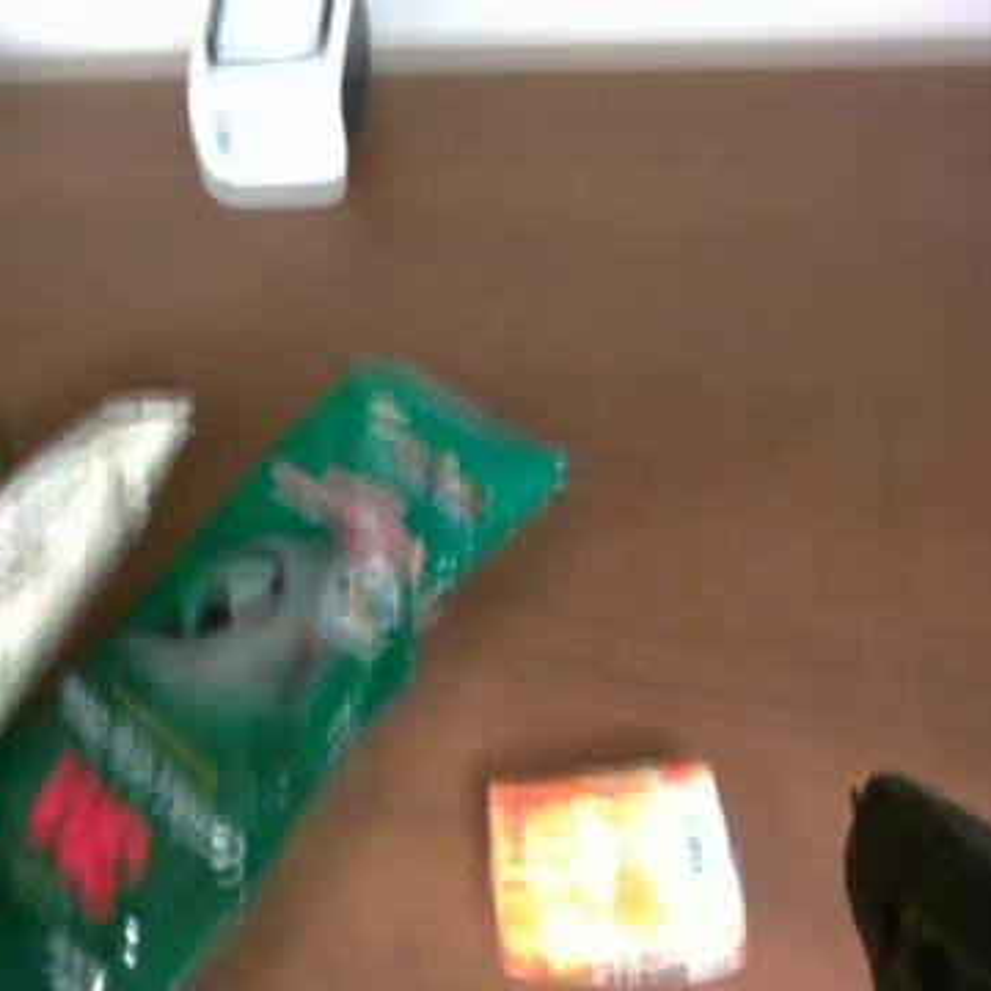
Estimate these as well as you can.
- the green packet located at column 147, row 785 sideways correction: 89 mm to the left
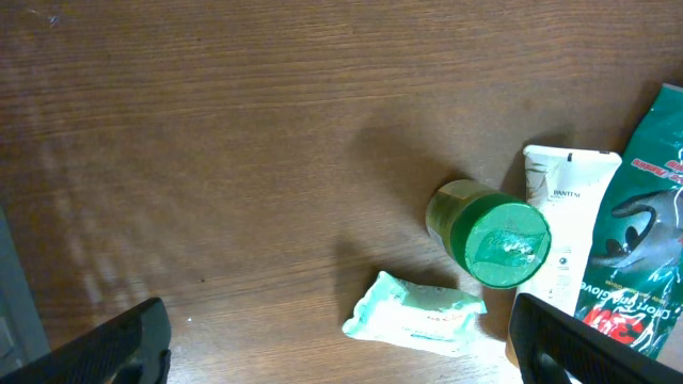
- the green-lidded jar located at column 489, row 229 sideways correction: 102 mm to the right
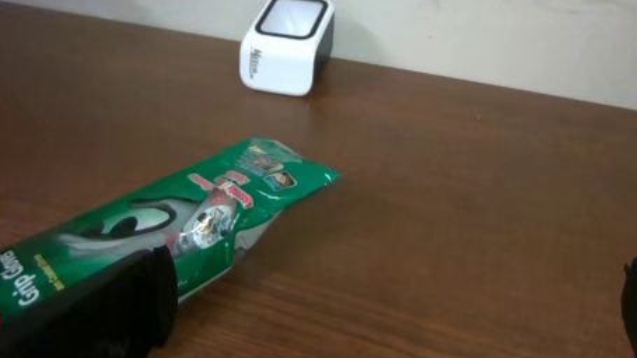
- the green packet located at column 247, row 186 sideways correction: 101 mm to the left
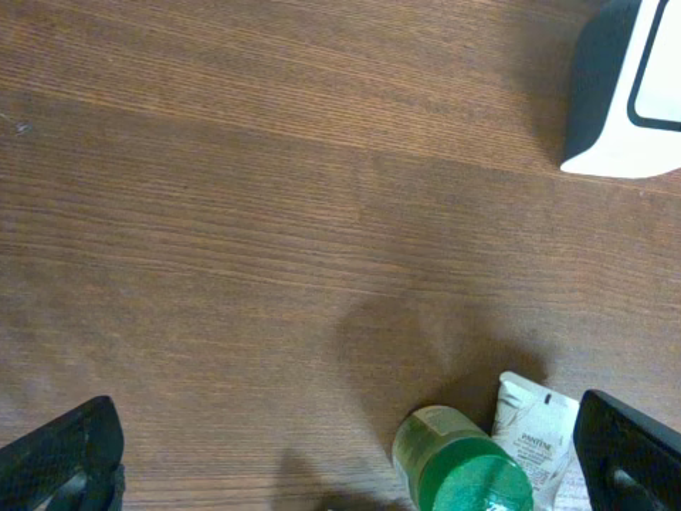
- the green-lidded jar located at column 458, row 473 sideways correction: 63 mm to the right
